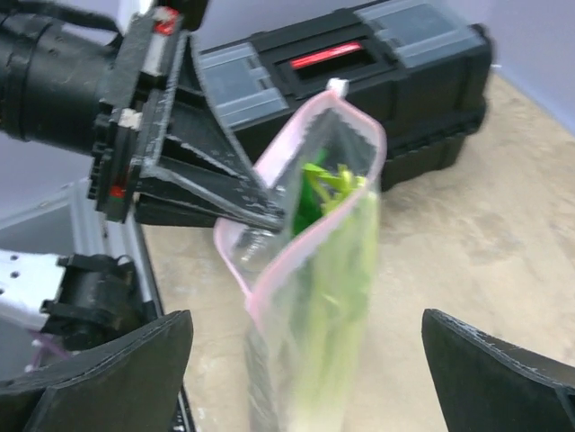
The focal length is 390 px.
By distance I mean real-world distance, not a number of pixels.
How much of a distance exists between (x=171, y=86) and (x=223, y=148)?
4.1 cm

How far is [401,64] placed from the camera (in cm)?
44.7

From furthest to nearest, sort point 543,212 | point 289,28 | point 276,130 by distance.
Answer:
point 543,212 → point 289,28 → point 276,130

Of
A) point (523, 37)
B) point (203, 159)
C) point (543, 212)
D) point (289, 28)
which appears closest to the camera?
point (203, 159)

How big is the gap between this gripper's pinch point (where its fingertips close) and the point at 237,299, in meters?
0.398

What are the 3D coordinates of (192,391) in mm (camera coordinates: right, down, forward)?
(-113, 210, 469)

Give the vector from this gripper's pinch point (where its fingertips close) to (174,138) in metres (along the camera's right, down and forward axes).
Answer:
(-0.063, -0.077, 0.055)

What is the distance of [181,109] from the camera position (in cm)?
21.4

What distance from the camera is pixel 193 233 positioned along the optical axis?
0.598m

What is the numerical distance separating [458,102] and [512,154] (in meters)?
0.198

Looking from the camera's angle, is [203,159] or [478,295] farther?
[478,295]

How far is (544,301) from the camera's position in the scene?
47.4 cm

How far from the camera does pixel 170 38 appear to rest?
20.5 centimetres

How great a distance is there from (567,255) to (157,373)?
57.5cm

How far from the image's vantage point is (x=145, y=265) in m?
0.573

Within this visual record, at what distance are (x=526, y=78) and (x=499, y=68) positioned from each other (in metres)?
0.061

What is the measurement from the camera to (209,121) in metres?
0.222

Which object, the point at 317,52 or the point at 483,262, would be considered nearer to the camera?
the point at 317,52

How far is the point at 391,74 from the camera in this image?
43.9 cm

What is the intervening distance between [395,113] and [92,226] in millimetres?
484

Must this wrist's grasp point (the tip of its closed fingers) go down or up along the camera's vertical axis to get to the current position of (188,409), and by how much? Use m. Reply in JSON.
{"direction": "down", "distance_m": 0.187}

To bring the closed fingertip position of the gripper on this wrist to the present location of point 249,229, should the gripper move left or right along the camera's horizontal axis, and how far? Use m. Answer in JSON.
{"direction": "left", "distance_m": 0.028}

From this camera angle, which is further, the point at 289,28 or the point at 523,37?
the point at 523,37

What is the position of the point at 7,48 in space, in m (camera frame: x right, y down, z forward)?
(-0.123, -0.074, 0.178)

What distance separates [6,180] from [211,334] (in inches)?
16.20

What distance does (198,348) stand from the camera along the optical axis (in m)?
0.498

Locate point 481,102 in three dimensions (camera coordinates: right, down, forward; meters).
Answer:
(0.256, -0.150, 0.499)
